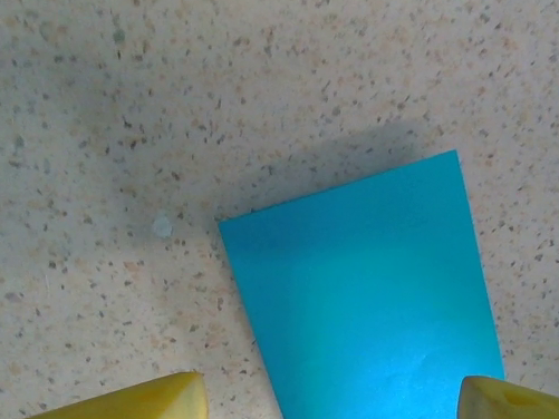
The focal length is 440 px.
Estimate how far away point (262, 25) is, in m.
0.171
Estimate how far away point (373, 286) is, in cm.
17.6
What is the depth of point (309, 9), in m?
0.175
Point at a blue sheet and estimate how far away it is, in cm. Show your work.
Location: (359, 273)
Opposite edges: (273, 386), (491, 318)
Apparent size = √((491 - 273)² + (386 - 318)²) = 228 px
Physical size ≈ 9.7 cm
Depth = focal length × physical size / apparent size = 440 × 9.7 / 228 = 18.7 cm
